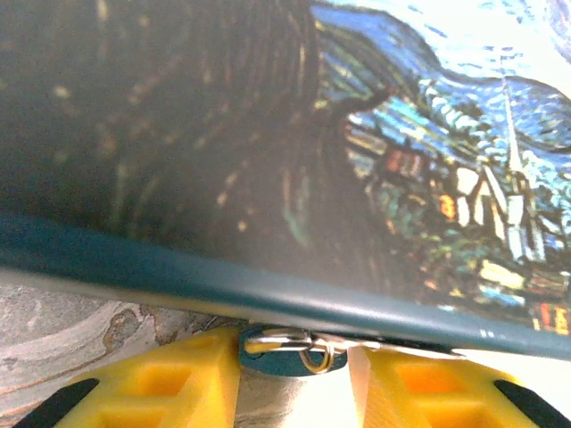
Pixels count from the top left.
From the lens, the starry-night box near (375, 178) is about 67 mm away.
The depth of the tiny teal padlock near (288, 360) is 88 mm.
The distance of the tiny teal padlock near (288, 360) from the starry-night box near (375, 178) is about 51 mm.
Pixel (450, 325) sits 65 mm from the camera.
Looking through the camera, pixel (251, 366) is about 87 mm away.
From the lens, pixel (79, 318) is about 84 mm away.
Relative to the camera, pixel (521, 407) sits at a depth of 55 mm.
